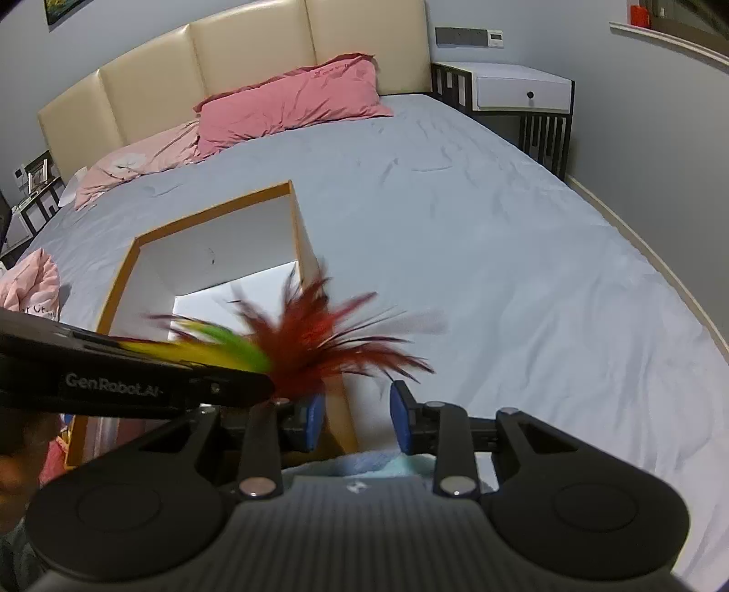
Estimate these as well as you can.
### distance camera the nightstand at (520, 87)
around 94.2 cm

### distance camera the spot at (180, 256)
around 38.4 cm

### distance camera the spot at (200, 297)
around 42.4 cm

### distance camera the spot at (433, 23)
around 106.7 cm

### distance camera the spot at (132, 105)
around 103.3 cm

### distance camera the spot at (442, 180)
around 58.4 cm

